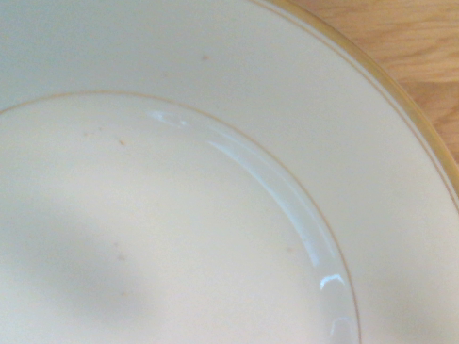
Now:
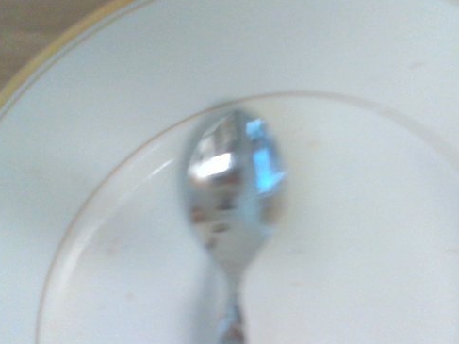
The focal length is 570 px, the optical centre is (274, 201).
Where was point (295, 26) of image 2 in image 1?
[83, 25]
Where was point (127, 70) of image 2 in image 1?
out of view
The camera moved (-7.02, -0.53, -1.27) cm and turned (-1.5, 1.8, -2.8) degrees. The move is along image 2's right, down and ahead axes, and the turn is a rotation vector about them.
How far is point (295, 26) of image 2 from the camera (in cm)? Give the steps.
Same point in image 1: (83, 25)
Lens distortion: small
Corrected for the turn = (83, 25) rotated by (1.5, -1.8, 2.8) degrees = (71, -3)
Parallax in x = 71 - 295 = -224 px
Pixels from centre = 71 - 274 = -203 px
Depth = (focal length * move right - pixels from centre * move ahead) / parallax = (570 * (-7.02) - (-203) * (-1.27)) / (-224) = (-4001.4 - 257.81) / (-224) = -4259.21 / (-224) = 19.0 cm
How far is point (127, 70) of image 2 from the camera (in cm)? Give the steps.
Same point in image 1: out of view, so can't triangulate
Depth by eye ≈ 18.6 cm
